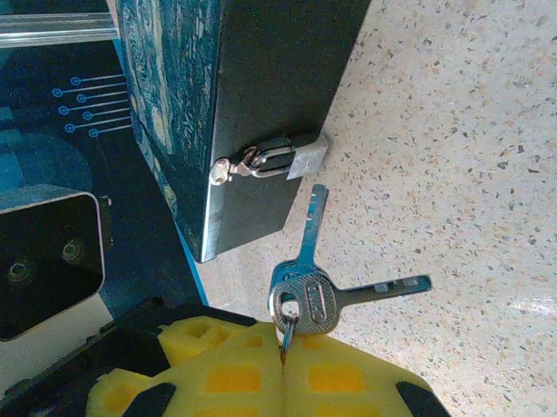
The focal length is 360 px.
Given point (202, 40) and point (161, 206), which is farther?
point (161, 206)

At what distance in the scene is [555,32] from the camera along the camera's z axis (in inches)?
4.84

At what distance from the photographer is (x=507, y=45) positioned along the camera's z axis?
13.6cm

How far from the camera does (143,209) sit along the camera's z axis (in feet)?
2.513

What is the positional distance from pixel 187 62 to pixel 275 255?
22.8 cm

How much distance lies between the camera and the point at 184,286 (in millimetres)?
790

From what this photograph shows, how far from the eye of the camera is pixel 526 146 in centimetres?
14.1

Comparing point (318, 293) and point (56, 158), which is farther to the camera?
point (56, 158)

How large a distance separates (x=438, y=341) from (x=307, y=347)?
17.0 cm

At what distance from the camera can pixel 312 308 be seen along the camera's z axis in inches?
3.23

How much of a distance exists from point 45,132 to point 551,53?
0.801 meters

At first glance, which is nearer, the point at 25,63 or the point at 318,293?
the point at 318,293

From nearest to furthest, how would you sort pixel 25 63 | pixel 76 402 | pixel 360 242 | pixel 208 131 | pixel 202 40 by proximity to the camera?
pixel 76 402, pixel 202 40, pixel 208 131, pixel 360 242, pixel 25 63

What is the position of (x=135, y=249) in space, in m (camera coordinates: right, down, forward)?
(-0.302, 0.087, 0.750)

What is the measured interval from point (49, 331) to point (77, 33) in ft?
2.548

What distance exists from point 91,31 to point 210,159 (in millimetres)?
710

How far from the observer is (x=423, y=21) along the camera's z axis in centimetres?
16.2

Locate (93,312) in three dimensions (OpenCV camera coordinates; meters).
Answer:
(-0.081, 0.045, 0.154)

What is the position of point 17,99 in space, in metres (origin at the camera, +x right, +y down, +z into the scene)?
(-0.501, -0.210, 0.679)

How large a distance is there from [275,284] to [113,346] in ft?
0.303

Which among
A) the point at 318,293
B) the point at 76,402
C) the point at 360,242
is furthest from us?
the point at 360,242

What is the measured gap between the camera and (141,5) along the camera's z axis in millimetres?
226

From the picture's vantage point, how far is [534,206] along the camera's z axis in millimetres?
145
